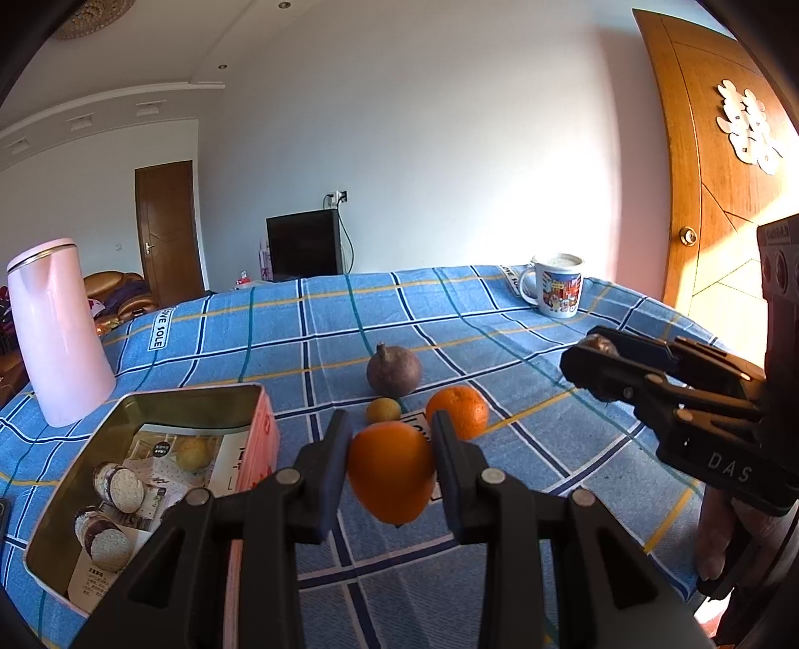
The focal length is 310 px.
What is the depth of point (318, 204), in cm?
182.7
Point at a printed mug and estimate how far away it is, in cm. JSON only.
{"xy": [557, 285], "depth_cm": 43.6}
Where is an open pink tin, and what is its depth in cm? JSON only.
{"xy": [150, 405], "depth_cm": 20.6}
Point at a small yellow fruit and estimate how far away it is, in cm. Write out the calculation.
Position in the image: (383, 411)
Endpoints: (365, 412), (400, 407)
Size in the image = sqrt((400 - 365)^2 + (412 - 407)^2) = 35 px
Physical size: about 2.8 cm
Distance = focal length * physical size / size in the image = 310 * 2.8 / 35 = 24.8 cm
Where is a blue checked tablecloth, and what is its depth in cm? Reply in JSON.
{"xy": [350, 320], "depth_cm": 42.9}
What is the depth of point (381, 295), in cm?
47.0
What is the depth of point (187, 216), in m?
3.307
